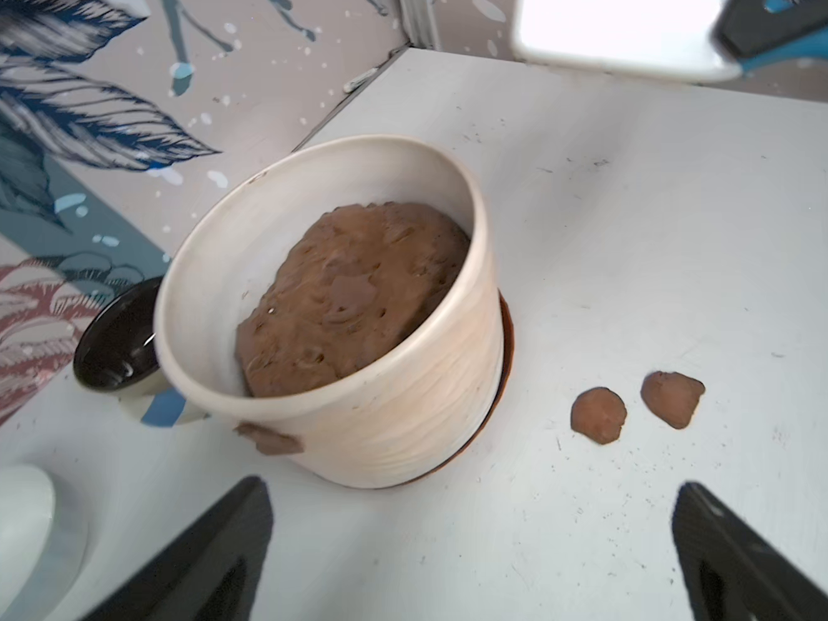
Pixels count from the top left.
1. Determine how far the end effector tips are from the cream ribbed ceramic pot located at (388,422). In millimetres, please.
roughly 143mm
